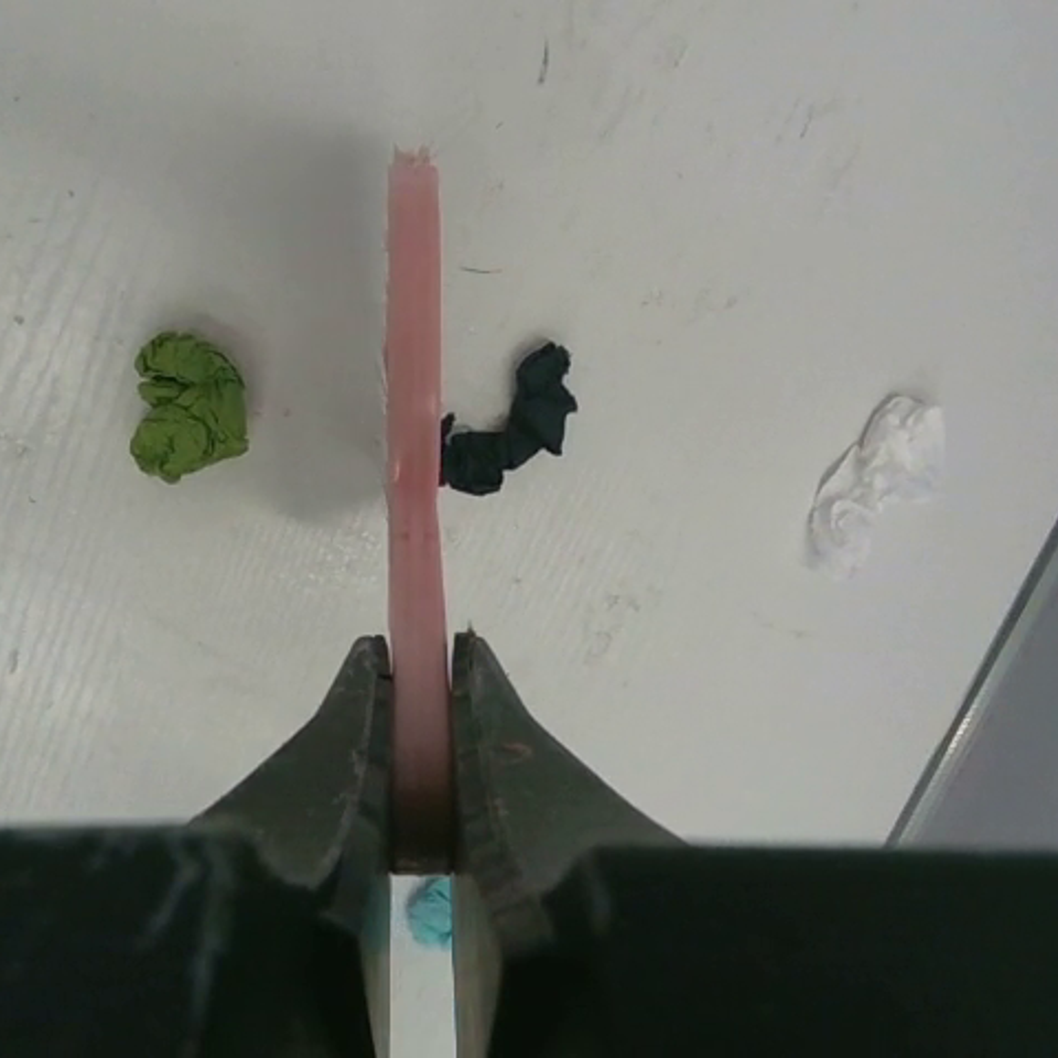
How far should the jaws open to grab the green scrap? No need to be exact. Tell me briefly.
The physical width of the green scrap comes out to 1 in.
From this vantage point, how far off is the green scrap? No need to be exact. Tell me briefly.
From the viewpoint of this photo, the green scrap is 12 in away.
